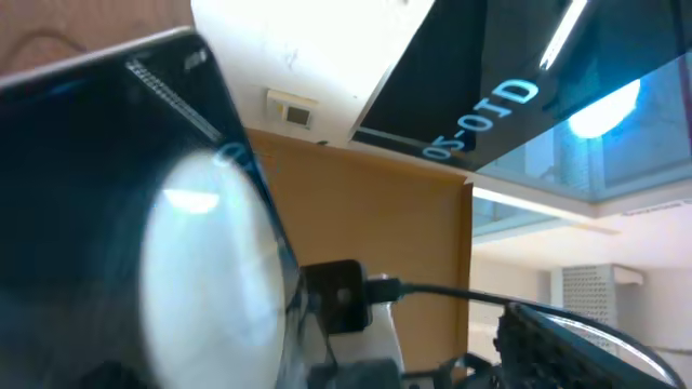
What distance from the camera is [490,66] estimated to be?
2.191 ft

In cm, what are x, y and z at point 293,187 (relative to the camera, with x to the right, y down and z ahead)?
(-15.2, -2.2, 100.3)

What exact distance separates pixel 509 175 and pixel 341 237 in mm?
627

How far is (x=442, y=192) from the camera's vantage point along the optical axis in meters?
1.099

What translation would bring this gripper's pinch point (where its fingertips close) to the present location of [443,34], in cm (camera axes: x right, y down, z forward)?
(16.8, -31.2, 50.7)

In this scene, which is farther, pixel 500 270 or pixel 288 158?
pixel 500 270

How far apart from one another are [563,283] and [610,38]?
1.854m

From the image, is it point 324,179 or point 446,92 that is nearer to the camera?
point 446,92

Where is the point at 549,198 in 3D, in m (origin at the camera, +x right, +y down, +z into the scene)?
(0.718, 0.012, 1.235)

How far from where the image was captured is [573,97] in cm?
72.6

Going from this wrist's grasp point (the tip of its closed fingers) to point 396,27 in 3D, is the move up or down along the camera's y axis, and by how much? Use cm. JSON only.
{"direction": "up", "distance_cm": 30.9}

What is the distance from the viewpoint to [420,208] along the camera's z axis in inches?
42.07

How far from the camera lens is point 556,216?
1355 mm

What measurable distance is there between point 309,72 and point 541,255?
1649mm

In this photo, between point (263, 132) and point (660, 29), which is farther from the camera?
point (263, 132)

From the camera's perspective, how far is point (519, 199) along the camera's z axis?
3.990ft

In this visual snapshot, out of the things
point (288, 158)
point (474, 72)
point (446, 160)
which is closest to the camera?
point (474, 72)

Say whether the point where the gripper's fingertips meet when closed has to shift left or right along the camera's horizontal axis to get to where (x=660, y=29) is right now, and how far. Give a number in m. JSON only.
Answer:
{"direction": "right", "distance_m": 0.491}

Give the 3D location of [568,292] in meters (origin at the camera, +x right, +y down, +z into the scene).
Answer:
(1.275, 0.561, 2.005)

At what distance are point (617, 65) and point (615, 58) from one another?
0.067ft

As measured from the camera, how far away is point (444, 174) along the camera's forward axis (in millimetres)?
1127

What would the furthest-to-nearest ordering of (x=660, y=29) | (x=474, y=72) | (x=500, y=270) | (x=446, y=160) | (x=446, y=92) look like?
1. (x=500, y=270)
2. (x=446, y=160)
3. (x=446, y=92)
4. (x=474, y=72)
5. (x=660, y=29)

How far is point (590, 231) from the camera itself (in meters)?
1.352

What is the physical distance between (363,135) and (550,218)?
89.8cm

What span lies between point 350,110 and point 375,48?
0.227 metres

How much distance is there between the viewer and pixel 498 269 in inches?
85.82

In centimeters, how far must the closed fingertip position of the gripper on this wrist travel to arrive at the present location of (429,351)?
96.4
